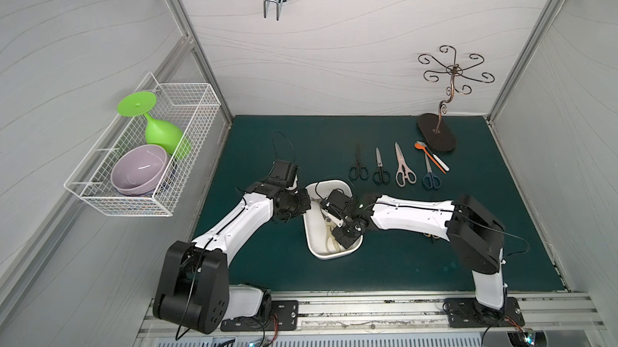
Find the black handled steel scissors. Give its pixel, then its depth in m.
(382, 175), 1.038 m
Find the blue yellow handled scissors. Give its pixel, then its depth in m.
(430, 180), 1.026 m
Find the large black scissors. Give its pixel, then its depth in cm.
(360, 170), 106.0 cm
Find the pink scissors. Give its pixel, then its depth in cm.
(405, 174), 104.3 cm
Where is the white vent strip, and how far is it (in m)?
(343, 343), 0.721 m
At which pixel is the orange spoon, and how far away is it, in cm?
(417, 145), 113.8 cm
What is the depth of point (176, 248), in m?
0.439
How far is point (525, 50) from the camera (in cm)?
99.8
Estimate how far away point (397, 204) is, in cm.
59.8
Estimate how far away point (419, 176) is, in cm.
103.9
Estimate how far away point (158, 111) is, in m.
0.769
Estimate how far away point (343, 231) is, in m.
0.770
